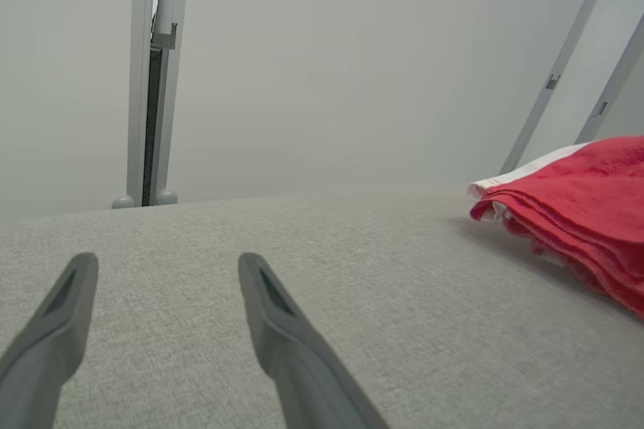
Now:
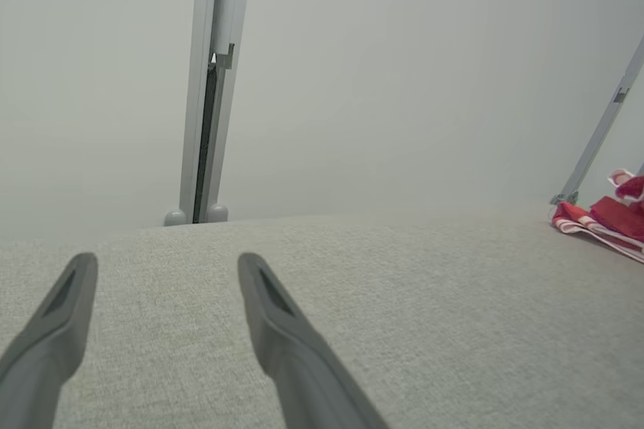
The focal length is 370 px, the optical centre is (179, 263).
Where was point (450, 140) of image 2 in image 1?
[394, 125]
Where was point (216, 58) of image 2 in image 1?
[158, 38]
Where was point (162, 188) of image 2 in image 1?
[108, 172]
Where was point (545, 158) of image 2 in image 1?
[484, 143]
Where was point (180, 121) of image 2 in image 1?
[123, 103]
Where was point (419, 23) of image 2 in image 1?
[362, 6]
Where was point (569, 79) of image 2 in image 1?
[506, 67]
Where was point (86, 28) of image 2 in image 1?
[16, 1]
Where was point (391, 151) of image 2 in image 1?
[337, 135]
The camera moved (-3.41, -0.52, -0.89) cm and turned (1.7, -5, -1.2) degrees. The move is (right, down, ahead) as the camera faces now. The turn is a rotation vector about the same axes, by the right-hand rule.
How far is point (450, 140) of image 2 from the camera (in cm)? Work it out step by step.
Match in image 1: (394, 125)
Lens distortion: too large to triangulate
Depth: about 77.0 cm
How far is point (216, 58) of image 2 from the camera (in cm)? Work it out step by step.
Match in image 1: (158, 38)
Lens distortion: small
With the camera's turn undone = (158, 38) rotated by (-1.7, 5, 1.2) degrees = (195, 53)
Shift in x = 195 - 216 = -21 px
Pixels from centre = 195 - 179 = 16 px
Depth = (focal length * move right - pixels from centre * move ahead) / shift = (370 * (-3.41) - 16 * (-0.89)) / (-21) = (-1261.7 - (-14.24)) / (-21) = -1247.46 / (-21) = 59.4 cm
